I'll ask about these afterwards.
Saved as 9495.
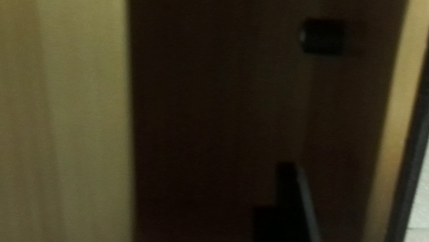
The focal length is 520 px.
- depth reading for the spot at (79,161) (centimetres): 11
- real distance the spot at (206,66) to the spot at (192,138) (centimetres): 4
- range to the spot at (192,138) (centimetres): 26
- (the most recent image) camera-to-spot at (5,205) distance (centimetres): 12
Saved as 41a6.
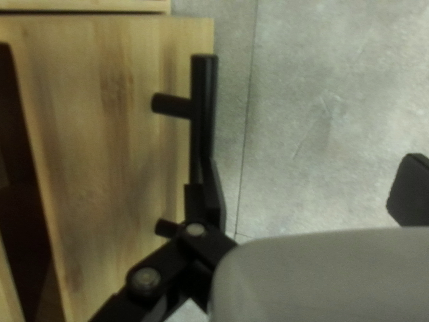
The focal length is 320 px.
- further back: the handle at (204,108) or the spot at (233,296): handle at (204,108)
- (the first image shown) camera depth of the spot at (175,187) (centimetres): 27
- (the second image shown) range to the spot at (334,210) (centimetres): 24
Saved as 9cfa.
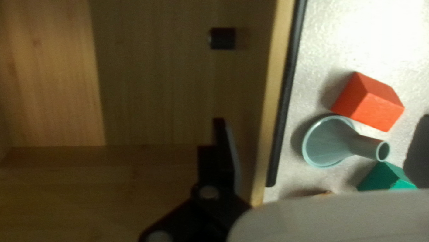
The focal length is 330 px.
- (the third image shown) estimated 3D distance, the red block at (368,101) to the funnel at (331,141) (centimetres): 5
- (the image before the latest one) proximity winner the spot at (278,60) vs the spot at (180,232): spot at (180,232)
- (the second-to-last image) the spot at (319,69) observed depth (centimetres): 21
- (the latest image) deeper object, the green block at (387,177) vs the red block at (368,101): green block
